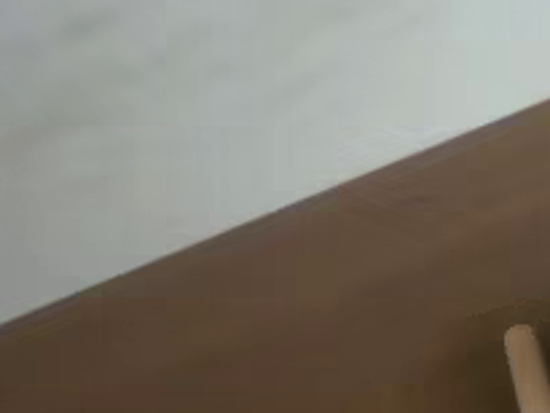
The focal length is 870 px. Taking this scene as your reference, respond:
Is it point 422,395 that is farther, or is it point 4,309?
point 4,309

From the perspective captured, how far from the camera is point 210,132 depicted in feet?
2.013

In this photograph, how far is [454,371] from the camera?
39.6cm

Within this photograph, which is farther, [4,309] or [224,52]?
[4,309]

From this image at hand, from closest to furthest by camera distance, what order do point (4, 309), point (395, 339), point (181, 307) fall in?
point (395, 339) < point (181, 307) < point (4, 309)

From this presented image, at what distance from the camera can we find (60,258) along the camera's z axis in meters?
0.634

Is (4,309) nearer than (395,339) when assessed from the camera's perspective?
No

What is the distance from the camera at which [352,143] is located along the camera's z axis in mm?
629

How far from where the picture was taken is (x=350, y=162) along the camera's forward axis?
63.3 cm

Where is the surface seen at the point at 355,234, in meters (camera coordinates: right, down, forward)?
(0.052, 0.019, 0.558)

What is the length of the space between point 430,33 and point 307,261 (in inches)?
7.32

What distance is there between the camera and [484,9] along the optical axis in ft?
1.982

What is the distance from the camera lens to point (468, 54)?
2.017 ft

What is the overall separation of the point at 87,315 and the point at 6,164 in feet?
0.376

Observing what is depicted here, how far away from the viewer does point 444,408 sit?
1.236ft

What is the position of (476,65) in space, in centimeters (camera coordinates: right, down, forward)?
(14.4, -10.0, 61.9)

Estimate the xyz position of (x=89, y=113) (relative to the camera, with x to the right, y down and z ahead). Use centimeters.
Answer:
(-12.2, -6.1, 60.0)

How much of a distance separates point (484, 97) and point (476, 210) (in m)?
0.132

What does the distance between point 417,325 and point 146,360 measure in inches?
6.64

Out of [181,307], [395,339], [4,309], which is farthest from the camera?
[4,309]

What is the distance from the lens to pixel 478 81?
623 mm

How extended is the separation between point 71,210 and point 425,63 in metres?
0.268

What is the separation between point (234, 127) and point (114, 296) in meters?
0.145
